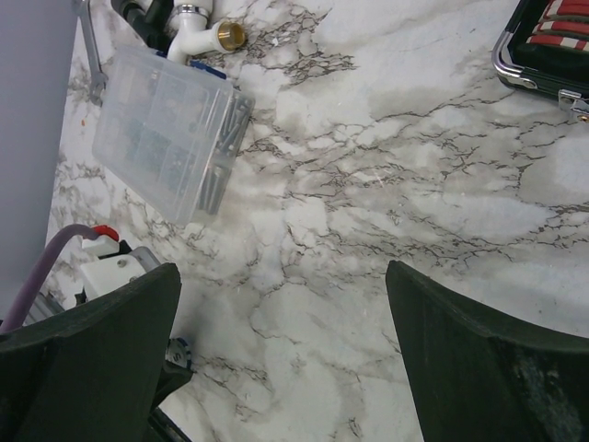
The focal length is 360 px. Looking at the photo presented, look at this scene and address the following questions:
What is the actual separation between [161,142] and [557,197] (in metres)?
0.316

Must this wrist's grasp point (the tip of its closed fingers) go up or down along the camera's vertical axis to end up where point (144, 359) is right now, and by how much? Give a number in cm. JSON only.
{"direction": "down", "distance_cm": 2.4}

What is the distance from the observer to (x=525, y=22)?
17.2 cm

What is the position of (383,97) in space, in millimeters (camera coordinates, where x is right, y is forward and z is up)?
(61, 254, 88)

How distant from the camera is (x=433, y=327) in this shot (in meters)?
0.097

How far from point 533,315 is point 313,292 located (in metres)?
0.146

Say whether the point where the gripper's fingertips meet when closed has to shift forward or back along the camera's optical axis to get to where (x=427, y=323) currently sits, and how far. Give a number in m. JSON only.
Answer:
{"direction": "back", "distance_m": 0.048}

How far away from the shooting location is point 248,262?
32.7cm

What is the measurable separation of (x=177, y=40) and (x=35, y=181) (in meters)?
0.461

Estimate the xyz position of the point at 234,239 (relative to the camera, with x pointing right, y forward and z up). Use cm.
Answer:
(-5.9, 34.0, -1.6)

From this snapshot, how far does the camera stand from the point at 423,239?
0.233 m

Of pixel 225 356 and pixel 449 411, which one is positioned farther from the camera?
pixel 225 356

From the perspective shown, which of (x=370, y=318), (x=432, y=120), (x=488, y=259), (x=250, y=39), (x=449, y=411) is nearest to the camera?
(x=449, y=411)

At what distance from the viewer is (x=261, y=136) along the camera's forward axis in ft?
1.059

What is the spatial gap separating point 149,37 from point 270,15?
0.164 meters

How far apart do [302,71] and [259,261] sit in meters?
0.164

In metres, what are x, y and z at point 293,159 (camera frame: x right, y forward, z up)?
(-0.003, 0.300, 0.052)

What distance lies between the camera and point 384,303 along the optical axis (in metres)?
0.247

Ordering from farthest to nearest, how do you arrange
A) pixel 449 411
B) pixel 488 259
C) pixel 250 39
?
pixel 250 39
pixel 488 259
pixel 449 411

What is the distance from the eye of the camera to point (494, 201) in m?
0.209

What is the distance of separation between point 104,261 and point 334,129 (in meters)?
0.193

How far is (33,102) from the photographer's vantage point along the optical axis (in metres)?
0.614

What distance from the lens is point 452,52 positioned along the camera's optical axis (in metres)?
0.226

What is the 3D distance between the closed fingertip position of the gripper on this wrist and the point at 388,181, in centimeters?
13.0

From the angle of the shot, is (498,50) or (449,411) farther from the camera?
(498,50)

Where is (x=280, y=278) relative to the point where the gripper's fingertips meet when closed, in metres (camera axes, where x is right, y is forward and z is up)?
(-0.008, 0.155, -0.027)

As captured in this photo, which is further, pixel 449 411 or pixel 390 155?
pixel 390 155
